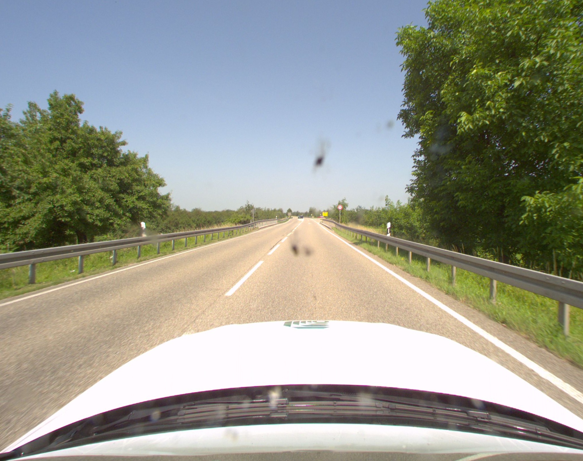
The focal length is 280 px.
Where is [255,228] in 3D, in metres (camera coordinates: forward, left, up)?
(34.48, 4.36, 0.34)

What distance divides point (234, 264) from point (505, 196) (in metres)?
8.61

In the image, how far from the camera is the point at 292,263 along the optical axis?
368 inches

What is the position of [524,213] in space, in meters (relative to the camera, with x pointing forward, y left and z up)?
(6.96, -6.07, 0.44)

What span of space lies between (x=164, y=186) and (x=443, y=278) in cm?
1538

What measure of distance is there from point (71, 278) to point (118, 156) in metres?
12.1

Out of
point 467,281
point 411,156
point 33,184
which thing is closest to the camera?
point 467,281

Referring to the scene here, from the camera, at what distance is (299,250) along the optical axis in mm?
12591

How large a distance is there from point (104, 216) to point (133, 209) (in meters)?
5.07

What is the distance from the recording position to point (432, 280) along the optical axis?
6.24 m

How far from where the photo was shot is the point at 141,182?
15674mm

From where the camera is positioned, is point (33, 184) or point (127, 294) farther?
point (33, 184)

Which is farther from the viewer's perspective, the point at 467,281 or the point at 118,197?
the point at 118,197

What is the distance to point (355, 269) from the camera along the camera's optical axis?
26.2ft

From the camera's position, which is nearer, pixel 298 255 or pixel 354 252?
pixel 298 255

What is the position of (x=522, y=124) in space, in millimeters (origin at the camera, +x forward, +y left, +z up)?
(6519, -5730, 2594)

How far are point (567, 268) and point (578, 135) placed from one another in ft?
11.1

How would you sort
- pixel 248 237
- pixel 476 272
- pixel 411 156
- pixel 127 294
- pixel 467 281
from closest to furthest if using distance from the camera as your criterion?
pixel 476 272 → pixel 127 294 → pixel 467 281 → pixel 411 156 → pixel 248 237

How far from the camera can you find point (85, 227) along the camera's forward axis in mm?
12215

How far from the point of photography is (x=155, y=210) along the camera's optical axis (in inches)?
600

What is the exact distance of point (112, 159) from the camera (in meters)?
14.8

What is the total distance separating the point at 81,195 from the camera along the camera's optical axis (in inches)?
471

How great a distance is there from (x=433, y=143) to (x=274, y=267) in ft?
29.7
